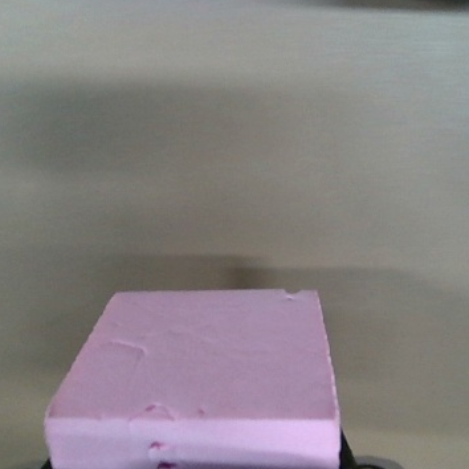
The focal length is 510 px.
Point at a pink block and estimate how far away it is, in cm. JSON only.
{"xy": [192, 427], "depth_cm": 10.7}
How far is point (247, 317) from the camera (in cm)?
14.4
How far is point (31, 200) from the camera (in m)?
0.205
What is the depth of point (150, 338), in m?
0.136
